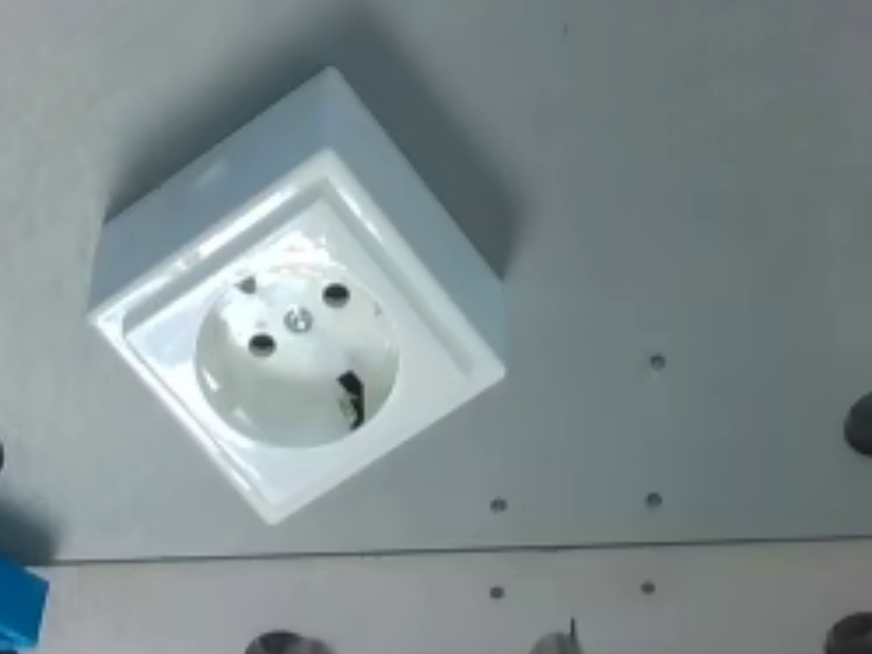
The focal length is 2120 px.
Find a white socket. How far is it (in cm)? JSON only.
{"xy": [288, 288], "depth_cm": 42.6}
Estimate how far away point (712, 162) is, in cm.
45.2
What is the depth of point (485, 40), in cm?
43.8
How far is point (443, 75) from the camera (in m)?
0.44
